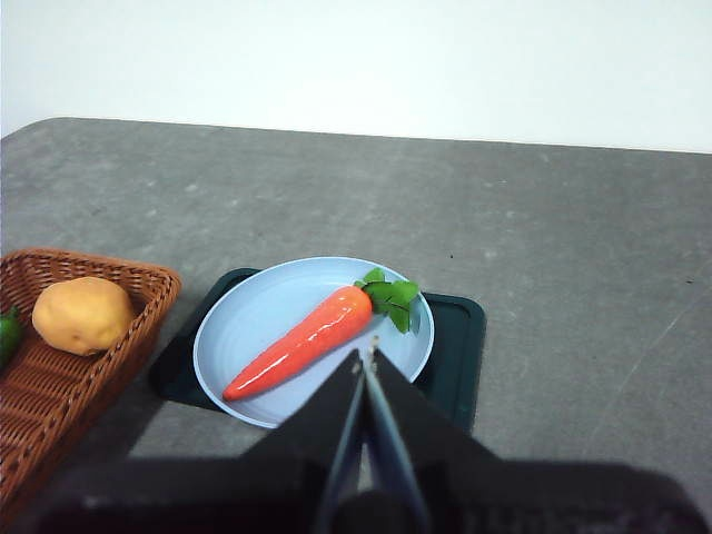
- From the camera, how far is the surface at <542, 146>, in meters? Reply in plain English.
- Roughly 0.717 m.
- How far apart, point to point, are the surface at <665, 32> and the surface at <45, 55>, in meters? Reply in plain English.
- Straight line: 0.931 m.
- What's the z-distance of the surface at <5, 324> from the camera, in meters? Reply in plain English.
- 0.433 m or so.
